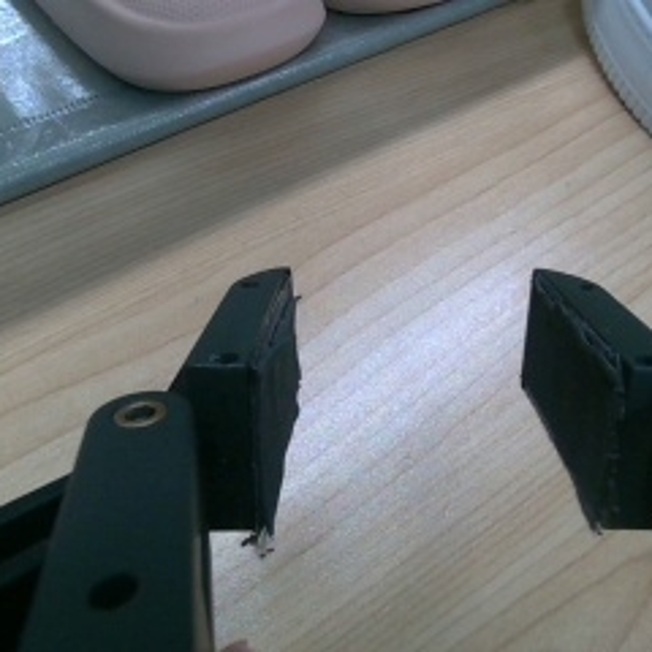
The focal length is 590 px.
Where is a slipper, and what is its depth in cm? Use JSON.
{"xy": [186, 33], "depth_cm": 19.0}
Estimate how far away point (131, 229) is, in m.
0.188
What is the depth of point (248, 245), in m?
0.190
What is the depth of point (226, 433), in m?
0.081
